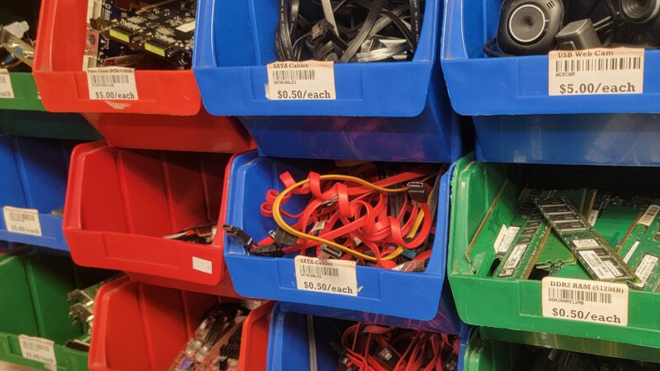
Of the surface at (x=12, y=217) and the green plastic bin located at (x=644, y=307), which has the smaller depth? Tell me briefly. The green plastic bin located at (x=644, y=307), it seems.
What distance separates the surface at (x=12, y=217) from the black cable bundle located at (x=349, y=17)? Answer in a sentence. The distance is about 0.441 m.
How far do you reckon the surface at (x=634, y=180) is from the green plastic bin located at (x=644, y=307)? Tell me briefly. Just about 0.238 m.
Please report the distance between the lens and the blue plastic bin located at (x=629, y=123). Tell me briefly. Around 0.508 m.
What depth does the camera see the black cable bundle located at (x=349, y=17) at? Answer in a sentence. It's roughly 0.649 m from the lens.
